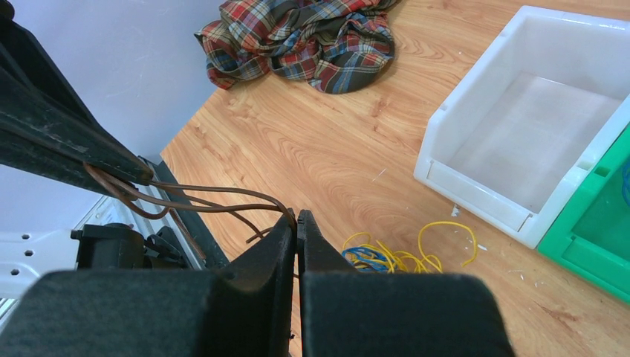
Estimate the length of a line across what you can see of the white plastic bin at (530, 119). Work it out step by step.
Actual size ≈ 12.4 cm
Opposite edges: (475, 64), (599, 158)
Size in pixels = √((599 − 475)² + (158 − 64)²) = 156 px
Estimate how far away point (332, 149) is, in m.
0.425
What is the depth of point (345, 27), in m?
0.445
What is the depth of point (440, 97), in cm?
38.3
